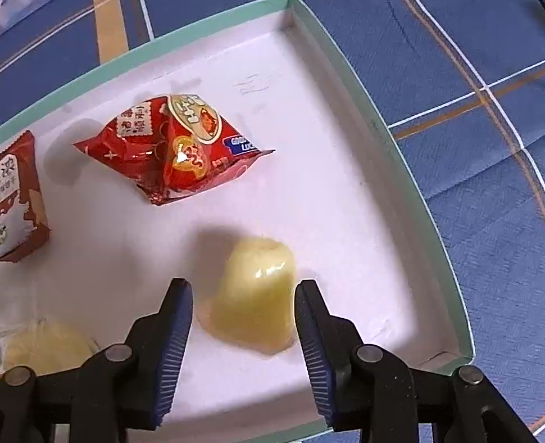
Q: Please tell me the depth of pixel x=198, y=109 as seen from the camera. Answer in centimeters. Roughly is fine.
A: 15
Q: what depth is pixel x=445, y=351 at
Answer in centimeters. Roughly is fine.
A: 15
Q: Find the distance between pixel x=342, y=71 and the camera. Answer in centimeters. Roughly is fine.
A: 17
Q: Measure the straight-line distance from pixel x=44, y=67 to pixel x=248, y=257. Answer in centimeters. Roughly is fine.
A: 25
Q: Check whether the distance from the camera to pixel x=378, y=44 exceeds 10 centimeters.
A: Yes
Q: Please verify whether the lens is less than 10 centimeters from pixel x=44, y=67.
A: No
